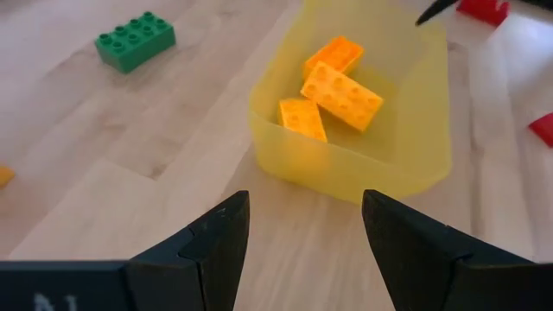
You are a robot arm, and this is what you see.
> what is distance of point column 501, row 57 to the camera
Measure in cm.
Approx. 35.3 cm.
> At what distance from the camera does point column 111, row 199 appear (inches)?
Approx. 7.4 in.
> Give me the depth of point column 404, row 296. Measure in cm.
Approx. 7.7 cm.
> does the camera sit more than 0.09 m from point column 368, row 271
Yep.
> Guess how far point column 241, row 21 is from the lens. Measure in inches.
Approx. 12.4 in.
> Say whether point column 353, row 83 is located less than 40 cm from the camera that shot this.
Yep.
